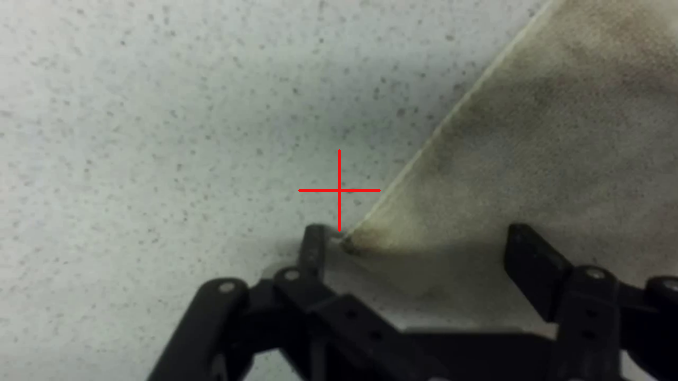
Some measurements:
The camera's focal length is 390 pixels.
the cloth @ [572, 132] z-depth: 6 in
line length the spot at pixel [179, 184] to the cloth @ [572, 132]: 6 in
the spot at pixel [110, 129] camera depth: 6 in
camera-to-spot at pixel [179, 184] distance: 6 in
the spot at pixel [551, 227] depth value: 7 in
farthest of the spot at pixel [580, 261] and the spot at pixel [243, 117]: the spot at pixel [580, 261]
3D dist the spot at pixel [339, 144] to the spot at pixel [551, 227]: 4 in
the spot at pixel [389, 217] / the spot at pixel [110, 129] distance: 4 in
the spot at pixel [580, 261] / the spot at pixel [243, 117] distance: 6 in
